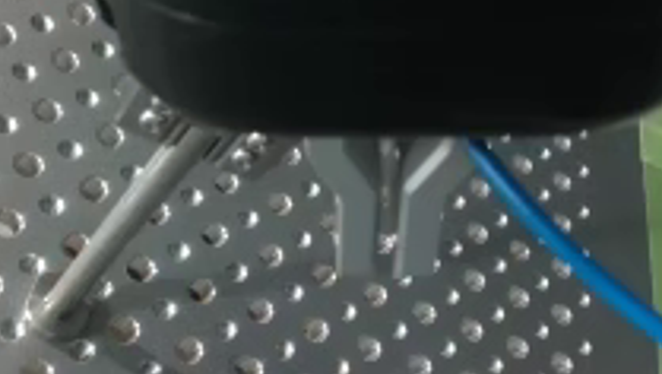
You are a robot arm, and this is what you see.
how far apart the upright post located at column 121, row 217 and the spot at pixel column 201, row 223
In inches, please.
About 3.5 inches.
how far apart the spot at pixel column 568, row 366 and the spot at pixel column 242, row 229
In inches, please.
About 5.3 inches.
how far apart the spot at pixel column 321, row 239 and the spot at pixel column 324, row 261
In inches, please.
About 0.3 inches.
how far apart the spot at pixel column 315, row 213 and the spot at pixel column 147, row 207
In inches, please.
About 4.9 inches.
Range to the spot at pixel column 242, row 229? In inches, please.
The spot at pixel column 242, row 229 sits about 12.2 inches away.
